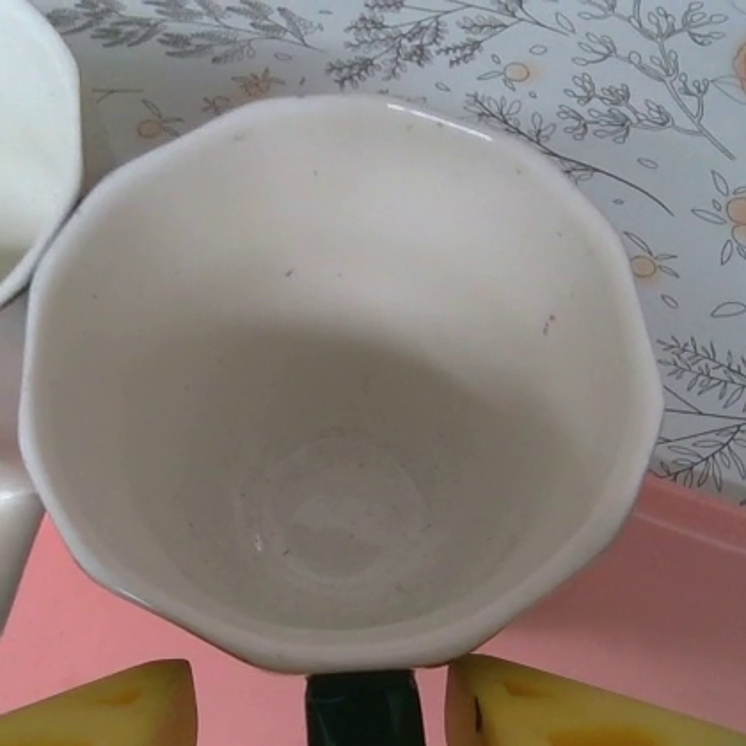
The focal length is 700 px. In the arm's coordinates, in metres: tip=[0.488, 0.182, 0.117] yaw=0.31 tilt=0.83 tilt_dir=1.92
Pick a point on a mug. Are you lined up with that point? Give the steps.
Mug: at (340, 412)
Going straight down, the gripper lands at: (321, 690)
Offset right in the picture ≈ 0.004 m
Offset up in the picture ≈ 0.054 m
Picture right, in the arm's axes = (cos(yaw), sin(yaw)) = (cos(0.31), sin(0.31)) = (0.952, 0.305)
Picture up, in the arm's axes = (-sin(yaw), cos(yaw)) = (-0.305, 0.952)
Move = offset right × picture right + offset up × picture up = 0.004 × (0.952, 0.305) + 0.054 × (-0.305, 0.952) = (-0.013, 0.053) m
Target = tip + move = (0.488, 0.182) + (-0.013, 0.053) = (0.475, 0.235) m
Distance to move = √((-0.013)² + 0.053²) = 0.055 m
Lined up (within 0.02 m)? 0.055 ≥ 0.02, so no
